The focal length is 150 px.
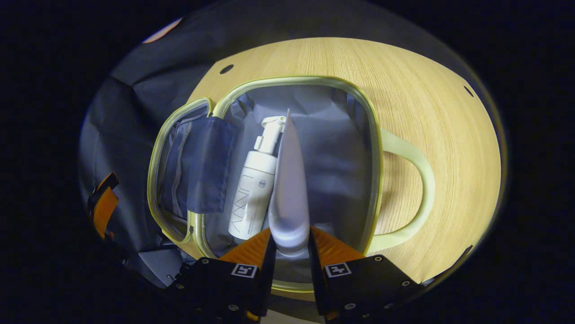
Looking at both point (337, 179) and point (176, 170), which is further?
point (176, 170)

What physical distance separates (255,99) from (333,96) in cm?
12.2

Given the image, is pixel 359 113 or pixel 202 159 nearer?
pixel 359 113

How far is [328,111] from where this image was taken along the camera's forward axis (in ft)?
0.590

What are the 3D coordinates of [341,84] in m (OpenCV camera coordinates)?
(0.062, -0.109, 0.135)

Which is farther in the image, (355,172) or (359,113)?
(355,172)

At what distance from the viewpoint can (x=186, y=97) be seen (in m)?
0.479

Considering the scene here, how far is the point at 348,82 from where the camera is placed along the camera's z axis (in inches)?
5.06

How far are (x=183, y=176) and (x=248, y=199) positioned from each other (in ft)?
0.577

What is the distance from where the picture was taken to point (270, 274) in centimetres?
7.1

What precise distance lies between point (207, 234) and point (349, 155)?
0.788 feet

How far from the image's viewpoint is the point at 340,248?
90 millimetres

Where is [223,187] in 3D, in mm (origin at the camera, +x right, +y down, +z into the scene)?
(-99, 38, 204)

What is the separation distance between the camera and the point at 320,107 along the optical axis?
18.3cm

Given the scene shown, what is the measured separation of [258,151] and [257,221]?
0.101 metres

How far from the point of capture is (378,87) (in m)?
0.190

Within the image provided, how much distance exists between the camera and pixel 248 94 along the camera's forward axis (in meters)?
0.197
